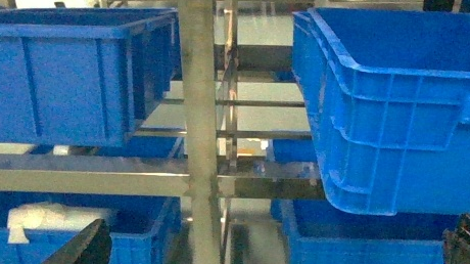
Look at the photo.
<question>Align with the big dark blue ribbed crate at (435, 110): left or right?
1) right
2) left</question>
<answer>1) right</answer>
<question>Approach-axis distance from fingertips to the big dark blue ribbed crate at (435, 110), please.
1) 92 cm
2) 50 cm
3) 28 cm</question>
<answer>3) 28 cm</answer>
